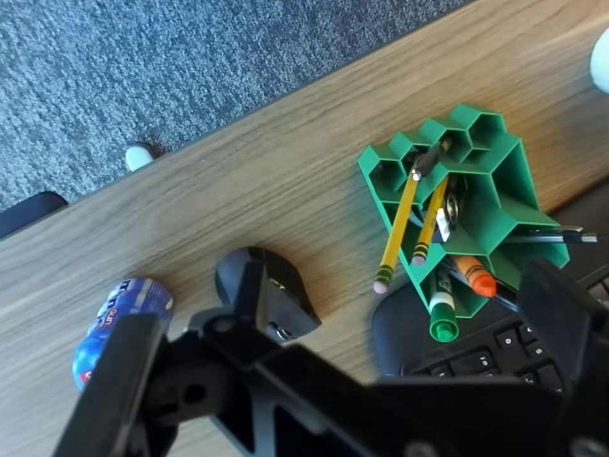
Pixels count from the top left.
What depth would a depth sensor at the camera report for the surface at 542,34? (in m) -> 0.346
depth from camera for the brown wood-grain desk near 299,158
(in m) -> 0.376
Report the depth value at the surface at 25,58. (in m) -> 1.036
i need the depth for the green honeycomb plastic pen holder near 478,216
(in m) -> 0.340
